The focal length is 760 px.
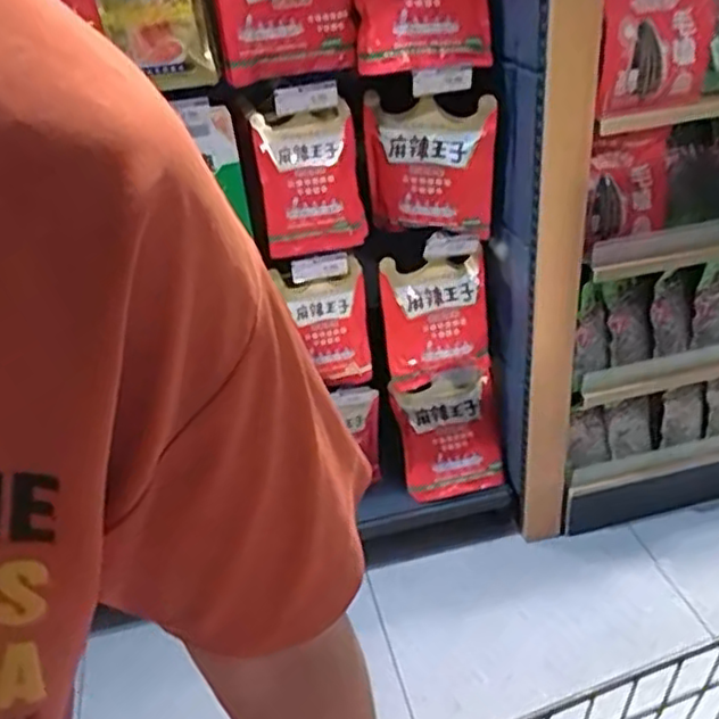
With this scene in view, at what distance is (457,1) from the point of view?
4.482 ft

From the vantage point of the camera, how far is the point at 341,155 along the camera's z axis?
4.531 ft

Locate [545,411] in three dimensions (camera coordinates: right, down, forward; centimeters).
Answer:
(37.9, 10.6, 155.0)

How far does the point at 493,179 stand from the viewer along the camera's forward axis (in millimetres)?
1360

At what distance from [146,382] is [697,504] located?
1.909 metres

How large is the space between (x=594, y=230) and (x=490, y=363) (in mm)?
334

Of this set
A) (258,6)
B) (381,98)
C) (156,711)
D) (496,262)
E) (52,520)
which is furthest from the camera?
(496,262)

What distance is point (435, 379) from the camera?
1.597 m

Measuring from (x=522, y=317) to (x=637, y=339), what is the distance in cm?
25.6

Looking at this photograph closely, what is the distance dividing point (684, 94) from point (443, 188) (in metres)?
0.422

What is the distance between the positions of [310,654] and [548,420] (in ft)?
4.008

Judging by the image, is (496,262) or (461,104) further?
(496,262)

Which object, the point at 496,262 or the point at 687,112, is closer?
the point at 687,112

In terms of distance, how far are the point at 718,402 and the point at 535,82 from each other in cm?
94.7

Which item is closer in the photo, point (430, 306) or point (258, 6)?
point (258, 6)

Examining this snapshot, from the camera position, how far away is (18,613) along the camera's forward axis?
0.236 metres

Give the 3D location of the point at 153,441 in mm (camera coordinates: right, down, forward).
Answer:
(-63, 25, 231)

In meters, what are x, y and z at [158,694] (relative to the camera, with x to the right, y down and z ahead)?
(-0.155, 0.259, 0.587)

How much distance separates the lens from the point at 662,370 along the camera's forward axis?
1629mm

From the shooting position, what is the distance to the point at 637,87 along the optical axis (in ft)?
4.031

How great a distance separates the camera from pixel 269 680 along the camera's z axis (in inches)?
15.65

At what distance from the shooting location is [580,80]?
1.174 metres

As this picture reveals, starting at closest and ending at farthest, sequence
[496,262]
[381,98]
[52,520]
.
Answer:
1. [52,520]
2. [381,98]
3. [496,262]
